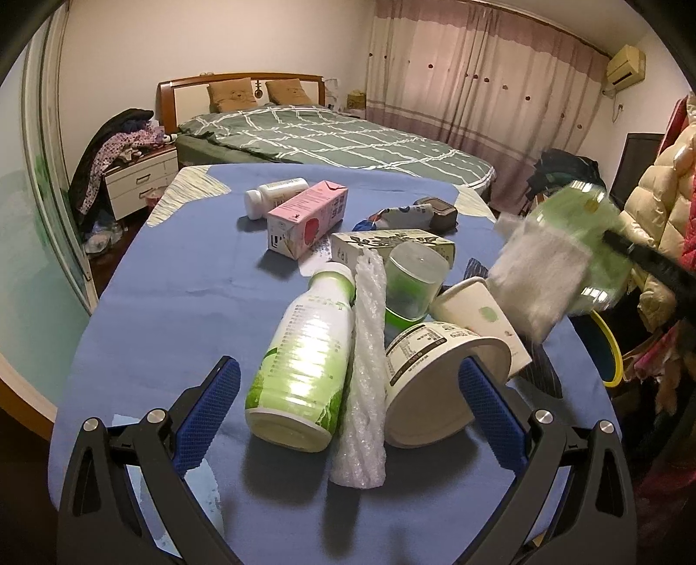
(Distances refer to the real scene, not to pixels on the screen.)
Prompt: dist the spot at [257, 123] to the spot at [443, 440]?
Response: roughly 2202 millimeters

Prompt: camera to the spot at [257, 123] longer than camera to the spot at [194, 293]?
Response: Yes.

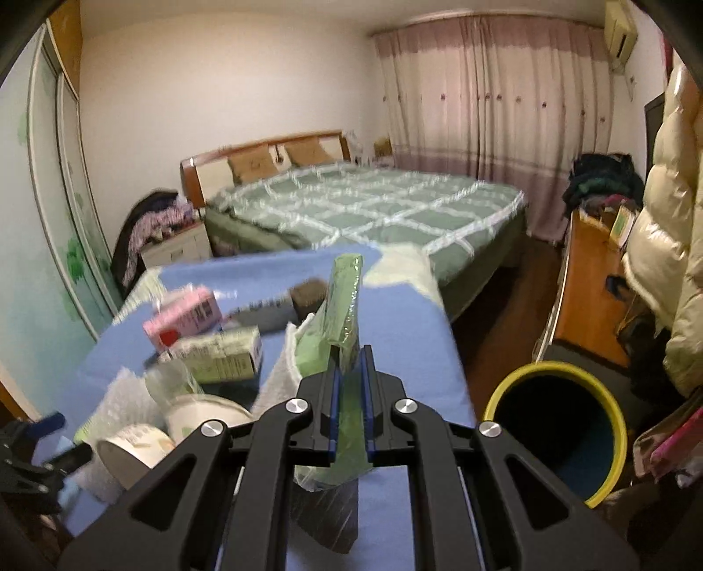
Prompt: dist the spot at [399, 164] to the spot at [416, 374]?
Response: roughly 3496 millimeters

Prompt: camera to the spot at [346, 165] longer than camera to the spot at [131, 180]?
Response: Yes.

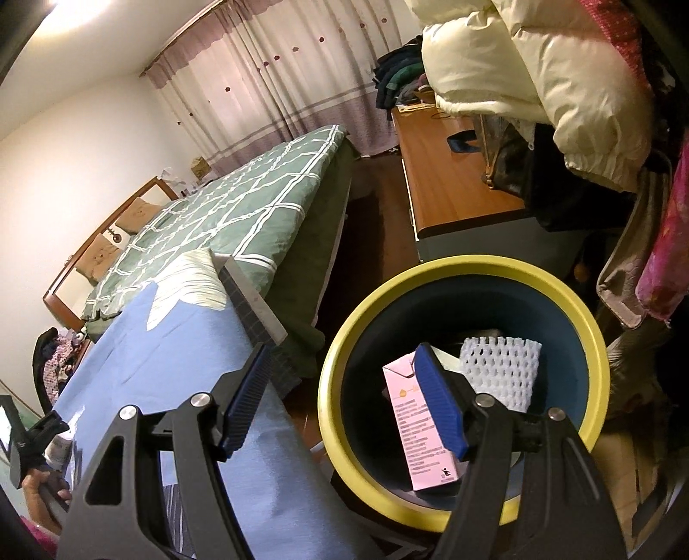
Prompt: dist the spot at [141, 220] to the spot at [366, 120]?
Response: roughly 2485 millimeters

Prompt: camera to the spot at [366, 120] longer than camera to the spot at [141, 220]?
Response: Yes.

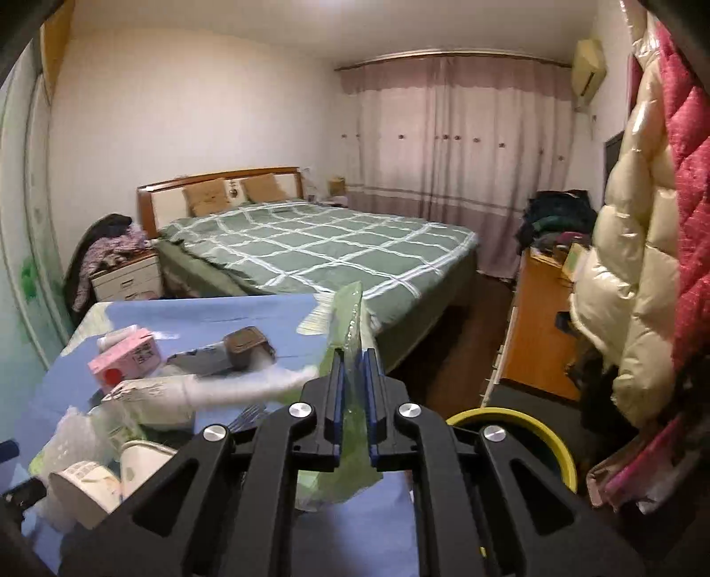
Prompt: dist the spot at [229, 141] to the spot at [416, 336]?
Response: roughly 2569 millimeters

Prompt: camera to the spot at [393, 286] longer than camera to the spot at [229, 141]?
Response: No.

